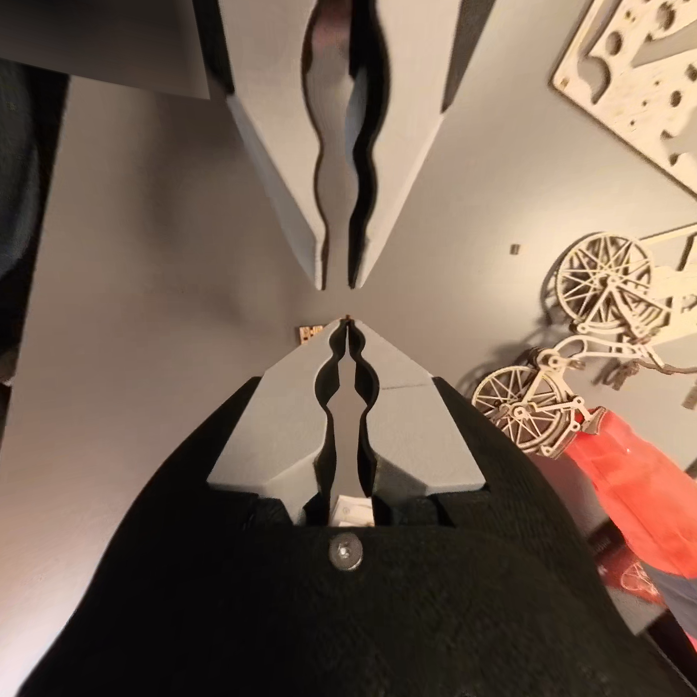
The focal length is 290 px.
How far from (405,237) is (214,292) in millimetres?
131

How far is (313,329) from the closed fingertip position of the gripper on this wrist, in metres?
0.058

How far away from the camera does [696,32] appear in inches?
6.80

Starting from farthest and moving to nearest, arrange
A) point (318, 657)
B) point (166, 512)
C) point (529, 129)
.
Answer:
point (529, 129) > point (166, 512) > point (318, 657)

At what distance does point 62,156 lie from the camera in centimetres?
15.8

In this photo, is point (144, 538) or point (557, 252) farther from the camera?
point (557, 252)

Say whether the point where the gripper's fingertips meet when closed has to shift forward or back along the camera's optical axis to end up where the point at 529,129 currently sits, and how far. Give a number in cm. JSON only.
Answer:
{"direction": "forward", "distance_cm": 2.7}

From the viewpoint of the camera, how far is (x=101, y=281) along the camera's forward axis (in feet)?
0.592

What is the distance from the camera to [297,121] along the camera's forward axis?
83 millimetres

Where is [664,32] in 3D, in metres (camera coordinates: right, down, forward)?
(0.182, -0.182, 0.169)

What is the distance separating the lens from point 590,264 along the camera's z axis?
215mm

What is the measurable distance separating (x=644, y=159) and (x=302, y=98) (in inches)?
9.63

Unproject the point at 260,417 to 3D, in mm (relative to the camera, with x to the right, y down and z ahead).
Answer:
(-25, 19, 82)

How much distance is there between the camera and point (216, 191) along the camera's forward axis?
172 millimetres

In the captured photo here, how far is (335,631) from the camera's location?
0.042 meters

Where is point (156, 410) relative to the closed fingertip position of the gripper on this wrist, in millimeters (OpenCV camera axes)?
(-140, 58, 60)

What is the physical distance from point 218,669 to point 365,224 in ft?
0.364

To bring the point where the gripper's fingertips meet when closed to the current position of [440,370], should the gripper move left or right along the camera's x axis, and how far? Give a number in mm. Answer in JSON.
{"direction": "right", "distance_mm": 73}

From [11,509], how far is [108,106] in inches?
11.50

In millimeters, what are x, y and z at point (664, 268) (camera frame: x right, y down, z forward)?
(239, -61, 221)

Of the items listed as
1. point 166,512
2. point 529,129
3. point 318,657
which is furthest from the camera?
point 529,129

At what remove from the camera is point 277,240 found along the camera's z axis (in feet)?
0.607

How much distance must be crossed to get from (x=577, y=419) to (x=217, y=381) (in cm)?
27.0

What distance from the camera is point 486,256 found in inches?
8.07

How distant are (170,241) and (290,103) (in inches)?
5.29

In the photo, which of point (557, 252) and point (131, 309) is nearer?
point (131, 309)
